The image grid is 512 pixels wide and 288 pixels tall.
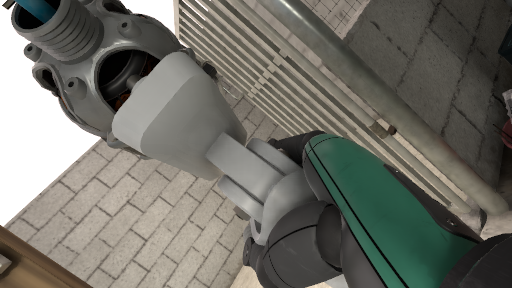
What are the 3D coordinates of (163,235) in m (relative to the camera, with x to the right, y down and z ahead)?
(-0.980, 0.969, 2.782)

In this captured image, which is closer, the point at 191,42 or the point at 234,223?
the point at 191,42

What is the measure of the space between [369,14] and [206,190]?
8.301 feet

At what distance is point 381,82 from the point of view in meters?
0.853

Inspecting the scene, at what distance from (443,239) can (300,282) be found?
0.183ft

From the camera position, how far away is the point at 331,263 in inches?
3.69

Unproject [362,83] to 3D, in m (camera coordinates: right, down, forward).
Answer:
(0.345, -0.196, 0.852)

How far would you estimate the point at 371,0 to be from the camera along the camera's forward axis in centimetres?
102.9

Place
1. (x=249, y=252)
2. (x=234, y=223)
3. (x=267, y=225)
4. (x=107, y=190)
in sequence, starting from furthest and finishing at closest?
(x=234, y=223) → (x=107, y=190) → (x=249, y=252) → (x=267, y=225)

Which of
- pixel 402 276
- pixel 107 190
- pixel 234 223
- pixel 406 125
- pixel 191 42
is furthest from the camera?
pixel 234 223

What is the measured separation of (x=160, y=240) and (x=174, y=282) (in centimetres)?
44.6

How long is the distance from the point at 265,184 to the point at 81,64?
0.379ft

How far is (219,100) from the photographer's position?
0.133m

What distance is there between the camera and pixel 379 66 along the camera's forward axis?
94.2cm

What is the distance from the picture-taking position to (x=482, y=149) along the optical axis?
1033mm

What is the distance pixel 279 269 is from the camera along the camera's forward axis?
0.108m

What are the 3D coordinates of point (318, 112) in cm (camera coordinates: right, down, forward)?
(26.0, -13.1, 109.2)

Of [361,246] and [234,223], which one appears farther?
[234,223]

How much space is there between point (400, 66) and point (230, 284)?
2.771 metres

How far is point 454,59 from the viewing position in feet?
3.753

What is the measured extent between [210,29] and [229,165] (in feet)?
3.531

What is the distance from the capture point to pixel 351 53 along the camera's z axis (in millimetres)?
838
